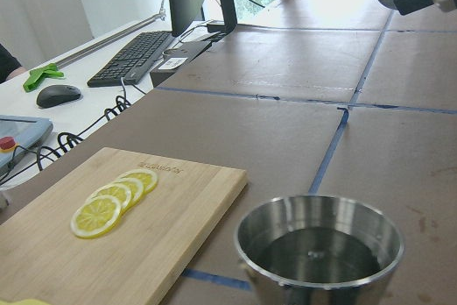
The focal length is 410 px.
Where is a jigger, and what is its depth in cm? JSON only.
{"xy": [319, 255], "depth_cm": 13.7}
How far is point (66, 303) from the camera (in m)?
0.371
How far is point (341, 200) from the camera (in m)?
0.135
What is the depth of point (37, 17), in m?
2.244
